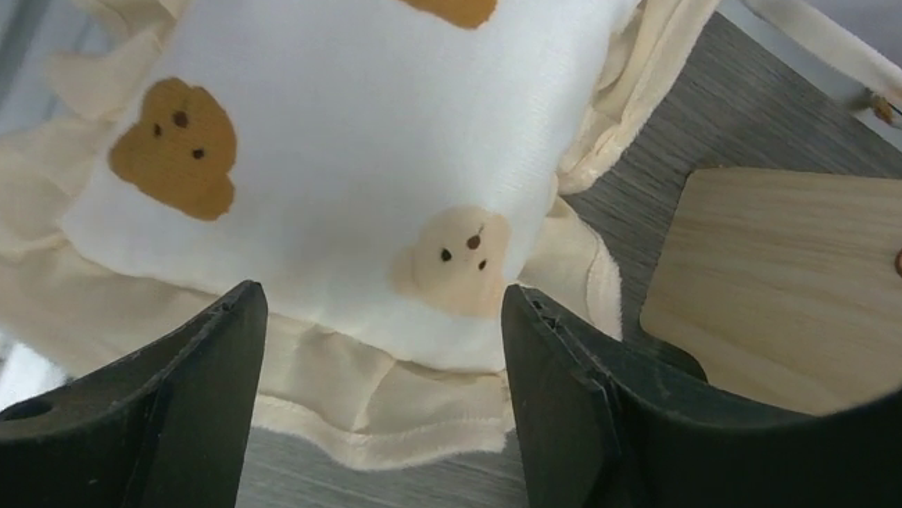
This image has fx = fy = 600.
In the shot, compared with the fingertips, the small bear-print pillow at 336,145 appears higher.
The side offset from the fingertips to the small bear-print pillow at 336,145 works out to 1.3 centimeters to the left.
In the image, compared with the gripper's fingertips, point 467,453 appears lower.
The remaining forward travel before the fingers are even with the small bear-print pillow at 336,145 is 2.5 centimeters.
